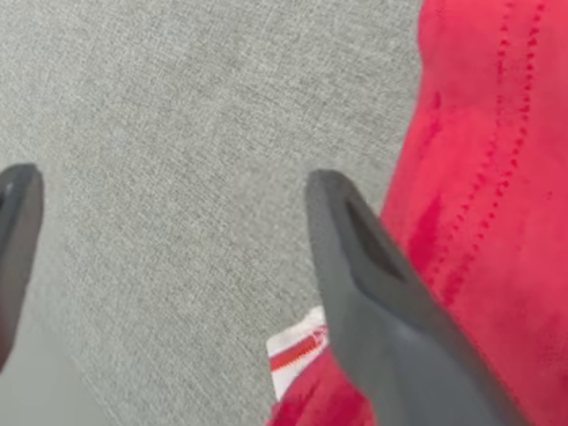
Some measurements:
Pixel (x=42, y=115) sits 28.2 cm from the camera.
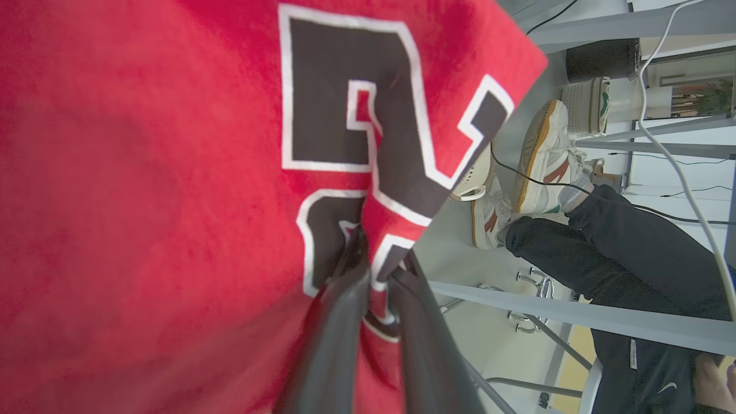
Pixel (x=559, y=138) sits 60.5 cm from the camera.
